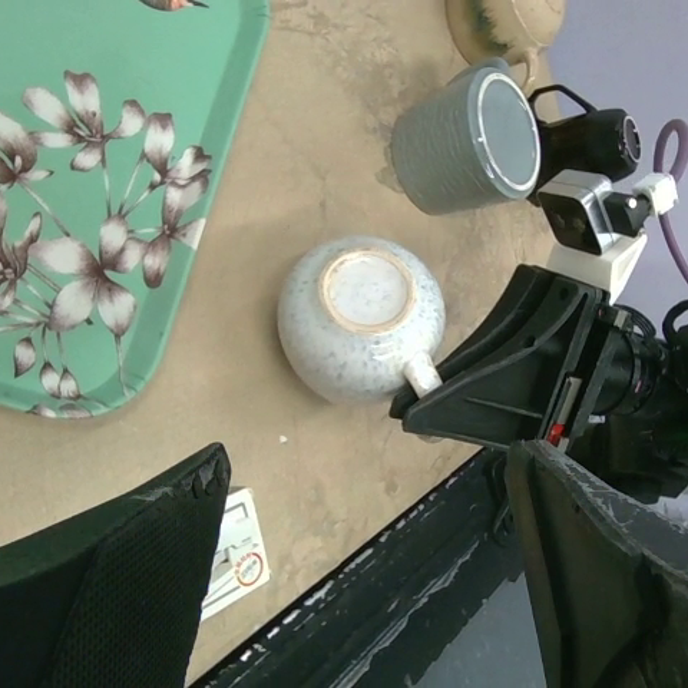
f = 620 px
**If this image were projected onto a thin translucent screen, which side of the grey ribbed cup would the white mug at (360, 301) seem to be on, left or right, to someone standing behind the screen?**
right

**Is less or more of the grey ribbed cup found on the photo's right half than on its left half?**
more

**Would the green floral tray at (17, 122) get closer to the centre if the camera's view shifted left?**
yes

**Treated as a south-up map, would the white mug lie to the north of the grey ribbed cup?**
yes

